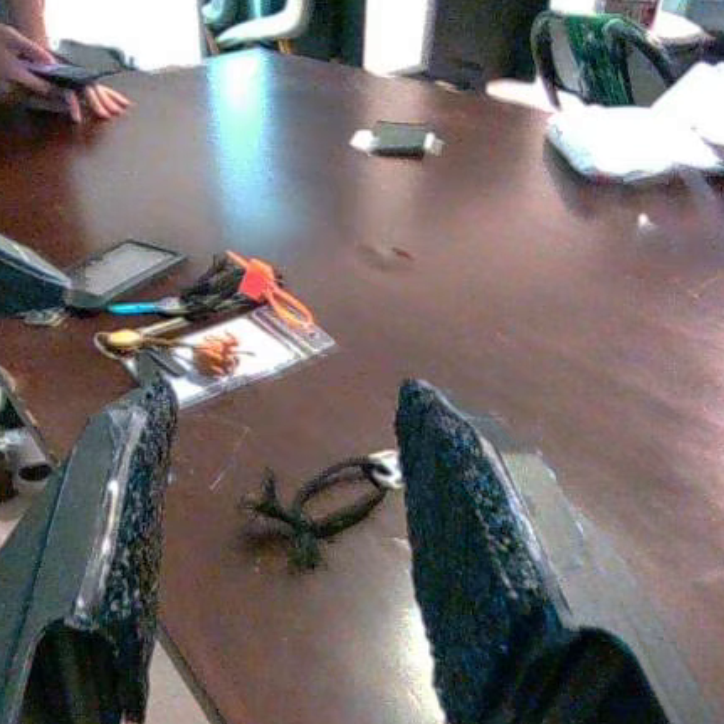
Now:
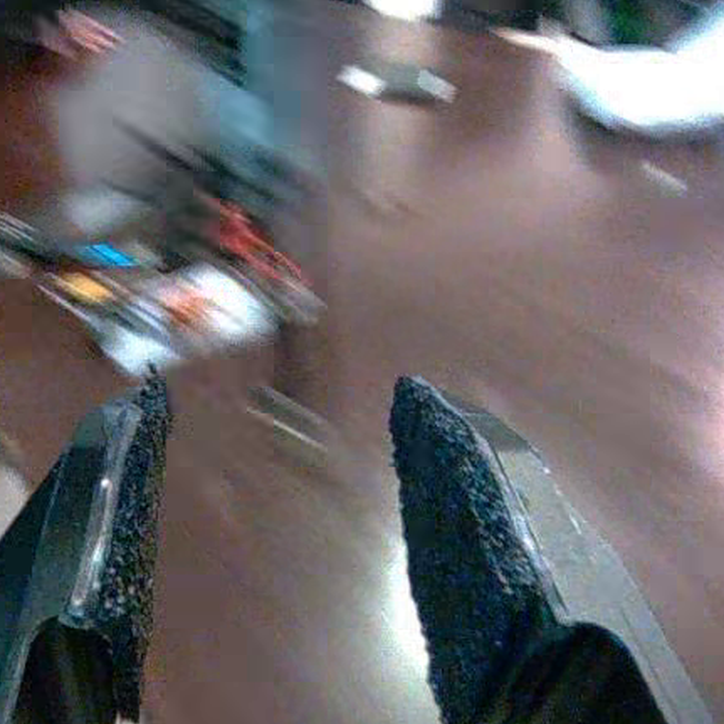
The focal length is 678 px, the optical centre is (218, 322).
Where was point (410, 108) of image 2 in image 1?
[409, 163]
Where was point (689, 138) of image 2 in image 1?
[661, 185]
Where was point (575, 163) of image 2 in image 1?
[564, 211]
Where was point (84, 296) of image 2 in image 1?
[119, 342]
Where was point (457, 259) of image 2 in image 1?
[458, 302]
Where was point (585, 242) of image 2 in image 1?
[575, 284]
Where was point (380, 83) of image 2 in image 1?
[380, 141]
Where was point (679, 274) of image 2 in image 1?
[662, 311]
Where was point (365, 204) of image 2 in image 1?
[371, 253]
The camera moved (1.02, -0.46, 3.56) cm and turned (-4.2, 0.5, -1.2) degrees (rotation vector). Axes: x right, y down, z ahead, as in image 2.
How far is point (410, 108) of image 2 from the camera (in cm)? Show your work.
Match in image 1: (409, 163)
Lens distortion: small
Corrected for the turn = (409, 163) rotated by (4.2, -0.5, 1.2) degrees = (410, 114)
Parallax in y = 114 - 108 = 6 px, too small to triangulate
Depth: about 61.2 cm
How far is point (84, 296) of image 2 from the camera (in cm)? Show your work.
Match in image 1: (119, 342)
Lens distortion: small
Corrected for the turn = (119, 342) rotated by (4.2, -0.5, 1.2) degrees = (113, 290)
Parallax in x = 113 - 84 = 29 px
Pixels from centre = 113 - 218 = -105 px
Depth = (focal length * move right - pixels from centre * move ahead) / parallax = (678 * 1.02 - (-105) * 3.56) / 29 = (691.56 - (-373.8)) / 29 = 1065.36 / 29 = 36.7 cm
